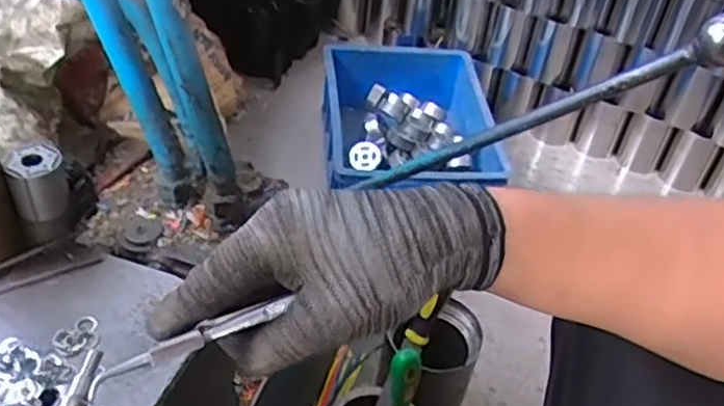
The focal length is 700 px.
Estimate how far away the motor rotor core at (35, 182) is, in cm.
49.7
